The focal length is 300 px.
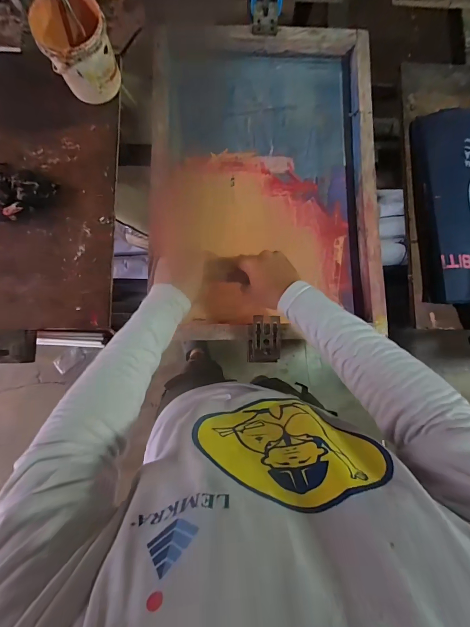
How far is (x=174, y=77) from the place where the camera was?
0.631 m

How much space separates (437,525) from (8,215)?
76.7cm

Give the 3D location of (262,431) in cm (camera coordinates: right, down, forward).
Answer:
(3.3, 14.2, 36.4)

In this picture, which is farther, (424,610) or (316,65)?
(316,65)

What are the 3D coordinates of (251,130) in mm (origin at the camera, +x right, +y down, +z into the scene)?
(36, -394, 649)

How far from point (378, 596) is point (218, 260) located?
436mm

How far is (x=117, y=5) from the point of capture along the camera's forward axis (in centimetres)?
176.9

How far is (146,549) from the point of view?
0.644ft

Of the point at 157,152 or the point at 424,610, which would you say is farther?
the point at 157,152

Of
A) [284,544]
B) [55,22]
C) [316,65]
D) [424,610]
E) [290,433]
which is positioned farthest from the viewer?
[316,65]

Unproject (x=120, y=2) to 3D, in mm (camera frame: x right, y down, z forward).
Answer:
(-667, -1816, 1759)

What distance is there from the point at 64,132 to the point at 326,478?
78.7cm

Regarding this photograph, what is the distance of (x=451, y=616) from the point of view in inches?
6.11

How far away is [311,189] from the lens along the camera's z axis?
0.637 m

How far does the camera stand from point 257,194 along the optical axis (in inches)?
25.04

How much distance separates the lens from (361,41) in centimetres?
64.7

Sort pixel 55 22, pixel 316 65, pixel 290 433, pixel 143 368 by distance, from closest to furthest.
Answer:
1. pixel 290 433
2. pixel 143 368
3. pixel 55 22
4. pixel 316 65

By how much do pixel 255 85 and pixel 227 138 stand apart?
130 mm

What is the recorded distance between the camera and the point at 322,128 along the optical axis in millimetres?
659

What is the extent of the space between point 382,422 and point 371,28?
95.6cm

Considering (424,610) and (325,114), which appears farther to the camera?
(325,114)

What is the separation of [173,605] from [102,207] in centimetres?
64.1

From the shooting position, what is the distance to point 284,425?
1.221 feet
